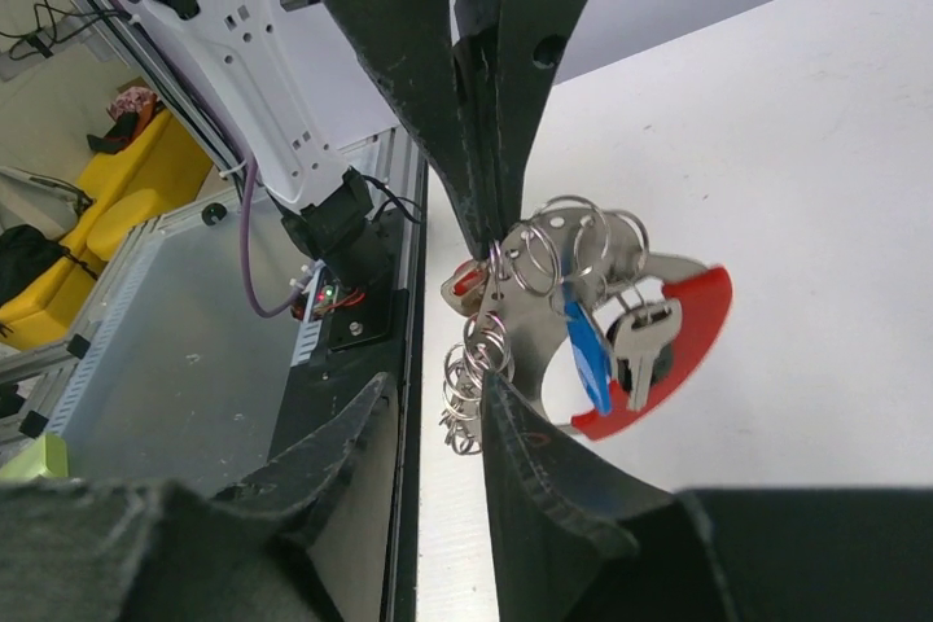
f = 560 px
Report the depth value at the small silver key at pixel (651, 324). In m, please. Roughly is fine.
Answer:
0.17 m
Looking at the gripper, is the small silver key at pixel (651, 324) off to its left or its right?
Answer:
right
